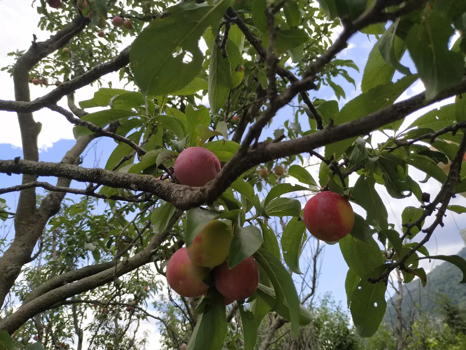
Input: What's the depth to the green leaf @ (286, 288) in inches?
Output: I'd estimate 10.4 in.
